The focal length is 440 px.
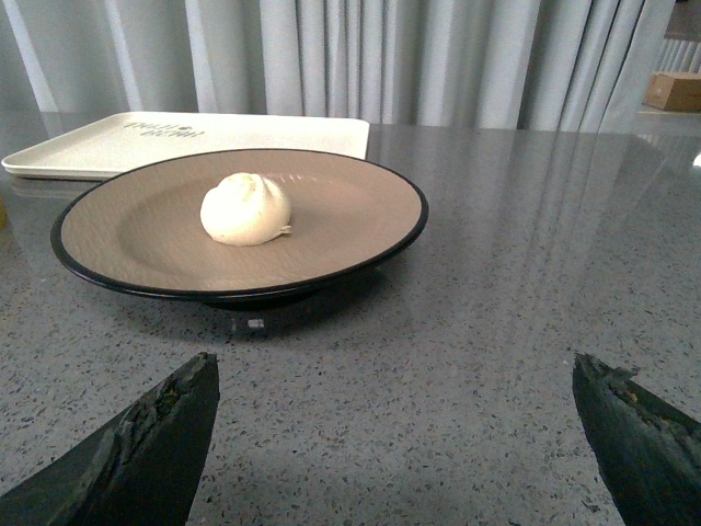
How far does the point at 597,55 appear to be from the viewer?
620mm

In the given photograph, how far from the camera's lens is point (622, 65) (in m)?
0.63

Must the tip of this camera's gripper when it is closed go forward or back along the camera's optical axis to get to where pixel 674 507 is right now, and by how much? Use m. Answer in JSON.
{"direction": "back", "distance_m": 0.028}

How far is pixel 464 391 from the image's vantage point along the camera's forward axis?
20.7 centimetres

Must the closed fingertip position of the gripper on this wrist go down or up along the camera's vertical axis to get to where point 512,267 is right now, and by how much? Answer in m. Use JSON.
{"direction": "up", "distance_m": 0.023}

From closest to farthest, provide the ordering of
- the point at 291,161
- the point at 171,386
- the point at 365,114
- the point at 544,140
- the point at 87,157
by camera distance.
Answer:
the point at 171,386, the point at 291,161, the point at 87,157, the point at 544,140, the point at 365,114

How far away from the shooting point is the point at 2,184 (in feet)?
1.44

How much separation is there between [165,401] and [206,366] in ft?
0.05

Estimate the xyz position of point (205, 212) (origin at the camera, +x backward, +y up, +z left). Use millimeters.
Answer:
(-277, 36, 93)

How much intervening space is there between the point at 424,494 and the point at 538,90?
2.230 feet

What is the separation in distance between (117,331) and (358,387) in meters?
0.14

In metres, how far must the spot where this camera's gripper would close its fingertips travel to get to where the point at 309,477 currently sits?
0.09

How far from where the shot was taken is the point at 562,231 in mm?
365

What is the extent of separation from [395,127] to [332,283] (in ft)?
1.79

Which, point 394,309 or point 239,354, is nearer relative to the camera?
point 239,354

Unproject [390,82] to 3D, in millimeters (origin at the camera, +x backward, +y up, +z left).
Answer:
(-666, 284, -60)

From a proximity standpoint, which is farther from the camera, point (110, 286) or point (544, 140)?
point (544, 140)

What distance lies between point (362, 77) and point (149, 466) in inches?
26.93

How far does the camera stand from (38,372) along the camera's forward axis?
0.21m

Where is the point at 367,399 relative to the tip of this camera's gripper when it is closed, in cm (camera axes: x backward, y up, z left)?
(-10.1, -3.8, 0.0)

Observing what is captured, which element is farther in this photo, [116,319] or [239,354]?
[116,319]

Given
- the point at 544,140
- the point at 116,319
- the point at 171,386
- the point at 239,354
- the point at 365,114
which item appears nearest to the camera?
the point at 171,386

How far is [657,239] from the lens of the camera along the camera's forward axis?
1.164 ft

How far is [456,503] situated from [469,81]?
0.67 m

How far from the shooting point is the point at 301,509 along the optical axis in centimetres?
15.7

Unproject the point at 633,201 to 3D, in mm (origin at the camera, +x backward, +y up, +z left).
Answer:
(-427, 66, -279)

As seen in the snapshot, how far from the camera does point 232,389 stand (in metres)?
0.20
